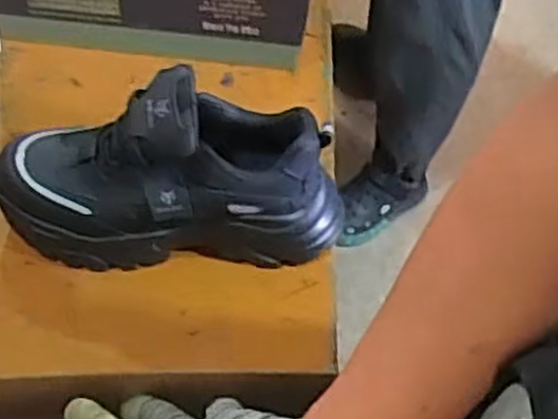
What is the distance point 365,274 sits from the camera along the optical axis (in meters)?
1.647

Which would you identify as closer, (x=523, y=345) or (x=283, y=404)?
(x=523, y=345)

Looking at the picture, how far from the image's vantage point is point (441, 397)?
388mm

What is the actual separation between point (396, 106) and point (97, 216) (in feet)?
3.059

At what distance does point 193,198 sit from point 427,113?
0.944 m

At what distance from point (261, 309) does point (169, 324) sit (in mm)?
81

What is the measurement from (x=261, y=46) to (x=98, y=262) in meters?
0.297

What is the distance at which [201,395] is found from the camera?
52.7 centimetres

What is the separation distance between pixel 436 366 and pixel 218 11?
0.524m

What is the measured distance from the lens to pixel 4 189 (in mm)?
679

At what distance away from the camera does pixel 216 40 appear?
843 millimetres

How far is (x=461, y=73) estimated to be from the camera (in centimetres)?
145.6

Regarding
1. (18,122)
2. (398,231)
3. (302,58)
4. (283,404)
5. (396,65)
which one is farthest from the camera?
(398,231)

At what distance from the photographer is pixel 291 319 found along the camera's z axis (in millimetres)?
697

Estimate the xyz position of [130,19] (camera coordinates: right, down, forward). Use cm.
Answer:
(-15.6, -19.9, 83.0)

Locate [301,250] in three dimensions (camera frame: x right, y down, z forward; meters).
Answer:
(0.020, 0.037, 0.724)

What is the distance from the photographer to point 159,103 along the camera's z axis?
2.041 feet

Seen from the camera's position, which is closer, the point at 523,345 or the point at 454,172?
the point at 523,345

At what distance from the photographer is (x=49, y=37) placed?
33.73 inches

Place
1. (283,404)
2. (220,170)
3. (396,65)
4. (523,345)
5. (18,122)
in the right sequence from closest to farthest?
(523,345) → (283,404) → (220,170) → (18,122) → (396,65)

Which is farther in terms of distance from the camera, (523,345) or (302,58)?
(302,58)

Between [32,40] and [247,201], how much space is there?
35.6 centimetres

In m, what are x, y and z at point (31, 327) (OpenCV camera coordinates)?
(-0.206, 0.098, 0.659)
